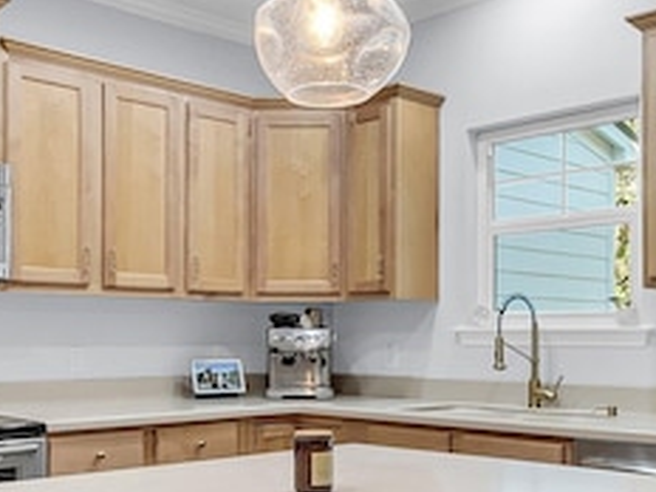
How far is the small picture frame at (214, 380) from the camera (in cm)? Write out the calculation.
Edges: (188, 378), (246, 378)
Physical size ~ 27.5 cm
Apparent size = 246 - 188 = 58 px
Focal length ~ 930 px
Depth = focal length * physical size / apparent size = 930 * 27.5 / 58 = 440.9 cm
